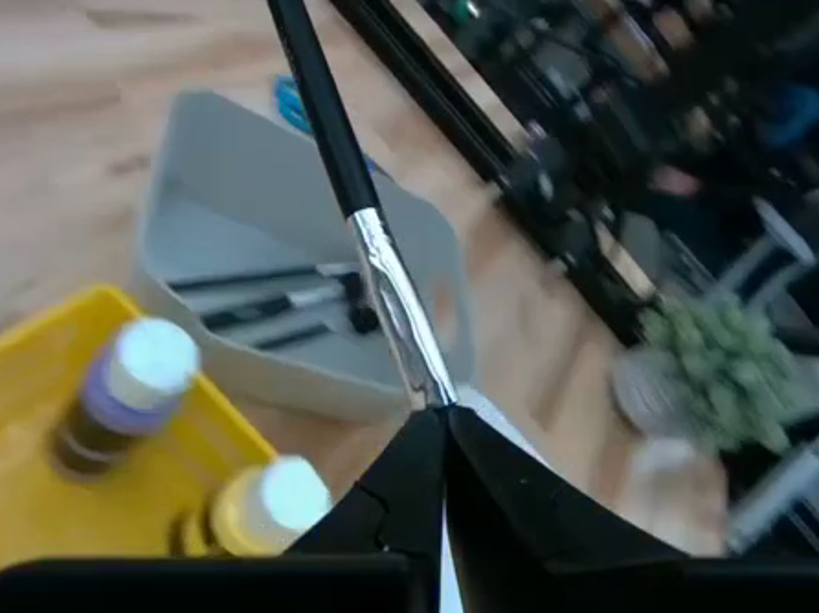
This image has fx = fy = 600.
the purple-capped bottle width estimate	0.03 m
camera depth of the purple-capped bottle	0.20 m
